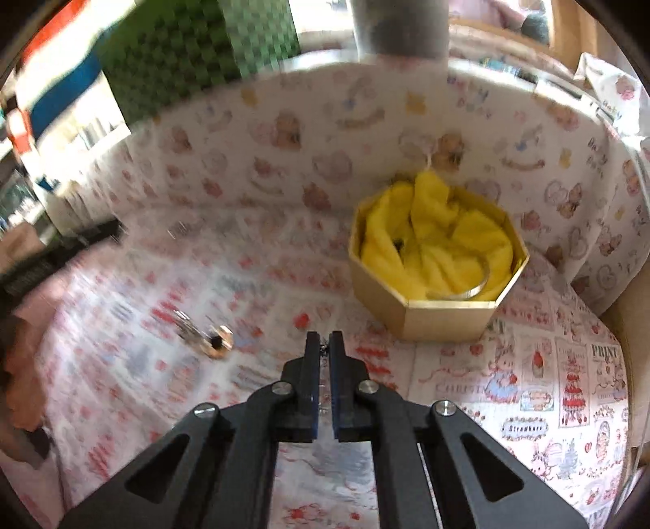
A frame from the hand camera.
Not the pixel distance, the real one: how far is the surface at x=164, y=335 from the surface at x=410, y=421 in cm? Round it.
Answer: 19
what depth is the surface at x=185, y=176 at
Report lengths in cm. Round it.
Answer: 25
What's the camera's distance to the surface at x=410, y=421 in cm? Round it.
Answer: 6
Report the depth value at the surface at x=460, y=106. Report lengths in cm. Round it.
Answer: 12
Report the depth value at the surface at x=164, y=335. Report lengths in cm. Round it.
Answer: 17
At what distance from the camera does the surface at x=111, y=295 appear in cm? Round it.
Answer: 21
